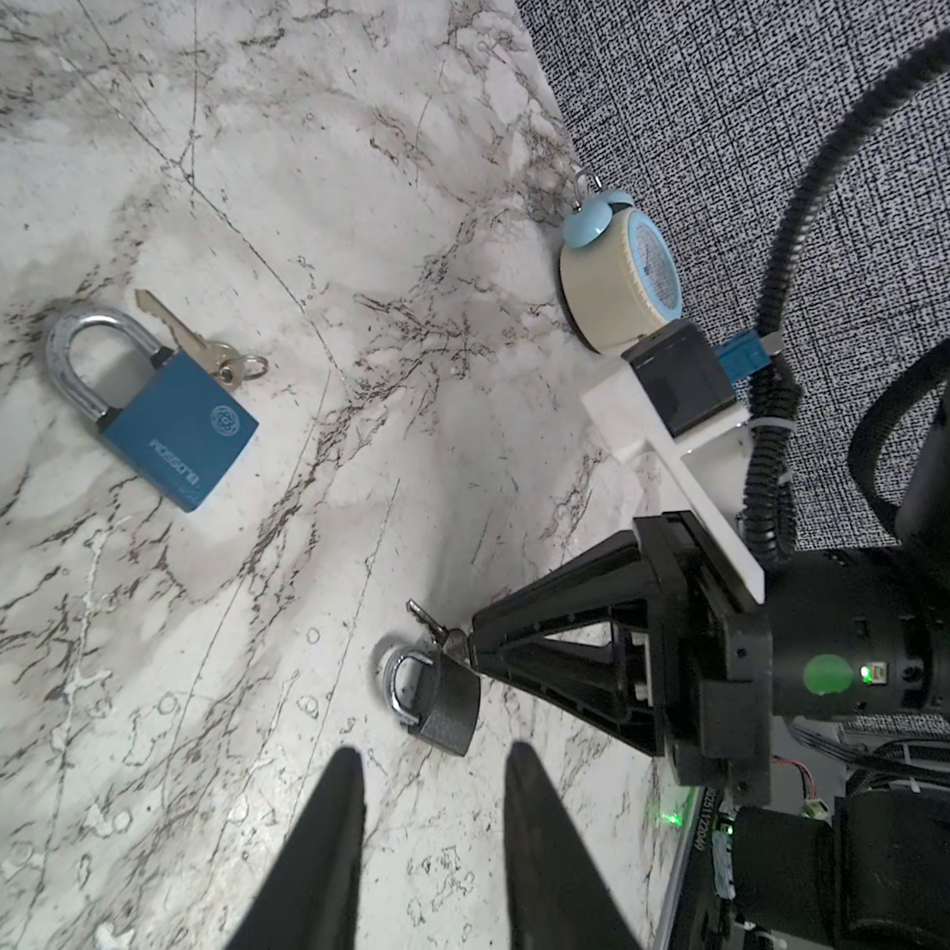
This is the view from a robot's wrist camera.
Q1. If the blue padlock at (179,432) were pushed a little toward the right edge of the frame, would it get farther from the centre?
A1. no

Q2. On a mirror-reversed display of this view, which side of the black padlock at (443,711) would the blue padlock at (179,432) show up on, right or left?
A2. right

